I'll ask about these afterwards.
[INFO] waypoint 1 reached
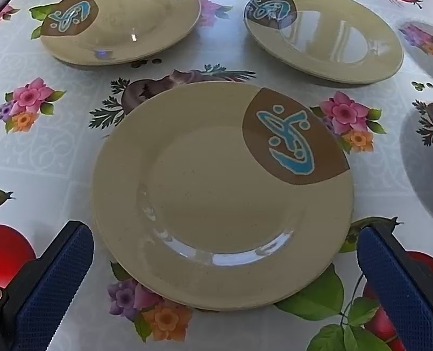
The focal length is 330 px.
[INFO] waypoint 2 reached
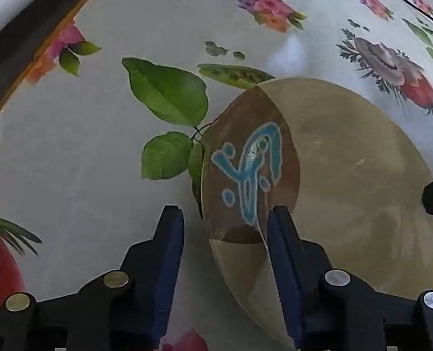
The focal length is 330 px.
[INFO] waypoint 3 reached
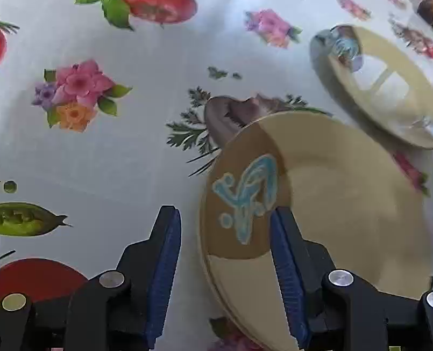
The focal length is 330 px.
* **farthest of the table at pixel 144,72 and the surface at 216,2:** the surface at 216,2
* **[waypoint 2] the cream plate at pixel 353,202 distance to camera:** 16.3 cm
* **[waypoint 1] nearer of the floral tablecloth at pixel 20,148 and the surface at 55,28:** the floral tablecloth at pixel 20,148
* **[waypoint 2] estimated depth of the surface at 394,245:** 15.7 cm
